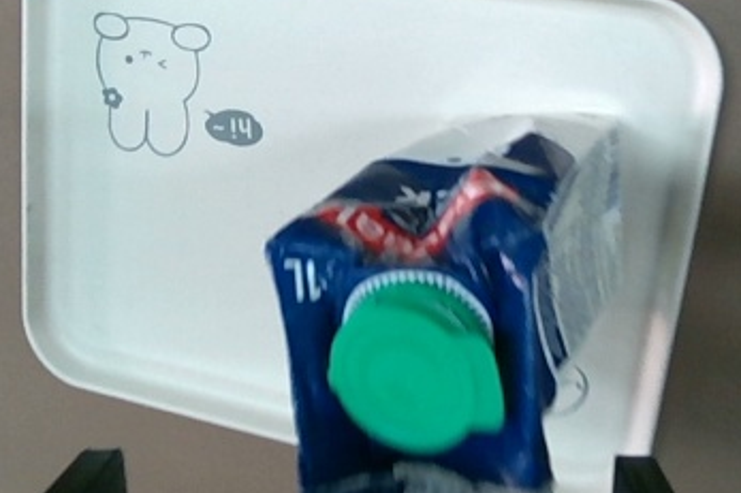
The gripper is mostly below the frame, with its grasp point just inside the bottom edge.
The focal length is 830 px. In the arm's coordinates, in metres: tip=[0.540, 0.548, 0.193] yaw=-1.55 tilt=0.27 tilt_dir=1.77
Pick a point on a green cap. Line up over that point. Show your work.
Green cap: pixel (415, 380)
Spot straight below the gripper: (377, 476)
Gap right in the picture ≈ 0.008 m
Gap up in the picture ≈ 0.022 m
Picture right, in the arm's axes = (cos(yaw), sin(yaw)) = (cos(-1.55), sin(-1.55)) = (0.021, -1.000)
Picture up, in the arm's axes = (-sin(yaw), cos(yaw)) = (1.000, 0.021)
Move = gap right × picture right + gap up × picture up = 0.008 × (0.021, -1.000) + 0.022 × (1.000, 0.021) = (0.022, -0.008) m
Target = tip + move = (0.540, 0.548) + (0.022, -0.008) = (0.562, 0.540) m
Length of the move = √(0.022² + (-0.008)²) = 0.023 m
Lined up already (within 0.02 m)? 0.023 ≥ 0.02, so no
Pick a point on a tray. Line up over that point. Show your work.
Tray: pixel (210, 86)
Spot straight below the gripper: (377, 476)
Gap right in the picture ≈ -0.145 m
Gap up in the picture ≈ 0.066 m
Picture right, in the arm's axes = (cos(yaw), sin(yaw)) = (cos(-1.55), sin(-1.55)) = (0.021, -1.000)
Picture up, in the arm's axes = (-sin(yaw), cos(yaw)) = (1.000, 0.021)
Move = gap right × picture right + gap up × picture up = -0.145 × (0.021, -1.000) + 0.066 × (1.000, 0.021) = (0.063, 0.146) m
Target = tip + move = (0.540, 0.548) + (0.063, 0.146) = (0.603, 0.694) m
Length of the move = √(0.063² + 0.146²) = 0.159 m
Lined up already (within 0.02 m)? 0.159 ≥ 0.02, so no
